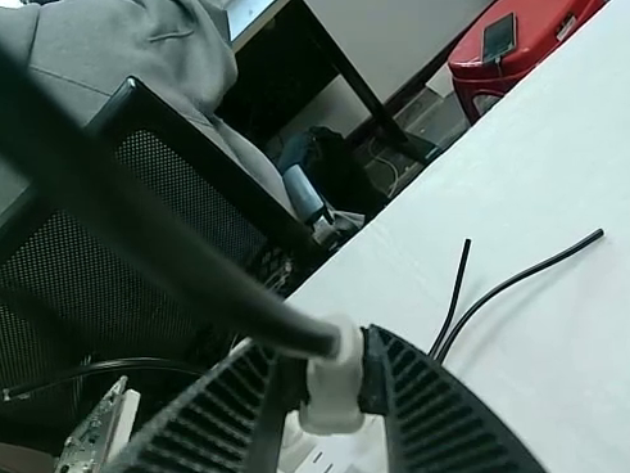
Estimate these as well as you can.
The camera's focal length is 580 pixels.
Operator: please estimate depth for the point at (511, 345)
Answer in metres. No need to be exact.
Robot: 0.29m
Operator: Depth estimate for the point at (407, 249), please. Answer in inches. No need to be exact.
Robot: 16in
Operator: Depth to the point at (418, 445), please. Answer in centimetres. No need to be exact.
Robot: 9cm
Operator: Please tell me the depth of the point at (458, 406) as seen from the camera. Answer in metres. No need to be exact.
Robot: 0.10m
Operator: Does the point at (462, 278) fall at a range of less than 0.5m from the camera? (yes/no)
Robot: Yes
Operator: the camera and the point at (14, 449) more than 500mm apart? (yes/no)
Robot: Yes
